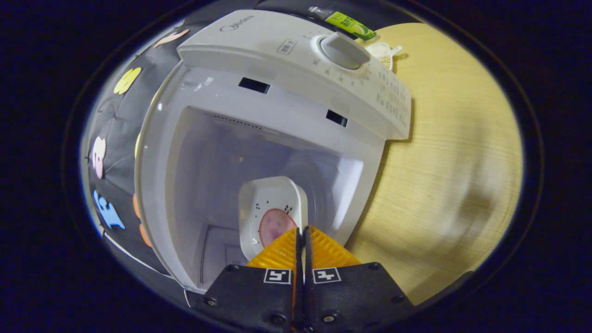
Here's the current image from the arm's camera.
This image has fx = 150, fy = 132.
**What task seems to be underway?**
Moving a dish into or out of a microwave

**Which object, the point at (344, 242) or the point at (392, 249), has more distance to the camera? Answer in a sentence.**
As for the point at (344, 242) and the point at (392, 249), the farther away is the point at (344, 242).

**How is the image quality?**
Fisheye view with dark edges, slightly soft

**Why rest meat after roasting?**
To help it keep its juices

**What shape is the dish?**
The dish is roughly square with rounded corners.

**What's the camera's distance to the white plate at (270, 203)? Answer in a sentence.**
The camera sees the white plate at (270, 203) at a depth of 174mm.

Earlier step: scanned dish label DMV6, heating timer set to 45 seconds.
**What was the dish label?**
The dish label was DMV6.

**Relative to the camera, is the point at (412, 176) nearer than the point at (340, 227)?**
Yep.

